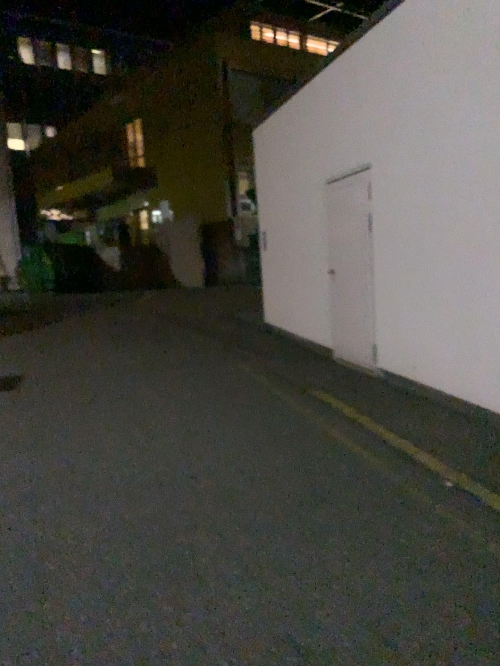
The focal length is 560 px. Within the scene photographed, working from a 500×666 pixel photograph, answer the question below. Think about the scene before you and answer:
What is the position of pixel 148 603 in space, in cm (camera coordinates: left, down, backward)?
(41, 113, -227)

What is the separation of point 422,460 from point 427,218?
2.00m

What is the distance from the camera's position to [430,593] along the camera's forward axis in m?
2.29

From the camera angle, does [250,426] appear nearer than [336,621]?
No

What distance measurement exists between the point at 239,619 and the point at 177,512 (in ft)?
3.11

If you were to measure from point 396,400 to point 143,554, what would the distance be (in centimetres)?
290

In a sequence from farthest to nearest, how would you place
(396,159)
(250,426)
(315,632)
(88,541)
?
(396,159)
(250,426)
(88,541)
(315,632)

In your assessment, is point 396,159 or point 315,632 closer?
point 315,632

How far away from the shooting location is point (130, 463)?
3.73 metres

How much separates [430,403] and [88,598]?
326cm

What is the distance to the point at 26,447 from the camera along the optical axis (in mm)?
4125

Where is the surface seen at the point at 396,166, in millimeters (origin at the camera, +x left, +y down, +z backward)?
(-1303, -1413, -4973)

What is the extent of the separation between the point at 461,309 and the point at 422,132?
1.49 meters

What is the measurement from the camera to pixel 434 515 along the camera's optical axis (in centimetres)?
294

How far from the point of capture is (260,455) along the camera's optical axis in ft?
12.6

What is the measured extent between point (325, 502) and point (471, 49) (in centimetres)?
319

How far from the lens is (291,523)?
2.90m

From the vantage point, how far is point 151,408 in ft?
16.4

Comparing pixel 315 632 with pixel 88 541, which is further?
pixel 88 541

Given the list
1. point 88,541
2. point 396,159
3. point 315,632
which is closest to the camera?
point 315,632

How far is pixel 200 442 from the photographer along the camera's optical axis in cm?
411

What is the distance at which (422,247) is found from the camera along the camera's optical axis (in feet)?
15.3

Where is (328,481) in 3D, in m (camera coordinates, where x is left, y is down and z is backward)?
(-0.48, 0.95, -3.40)
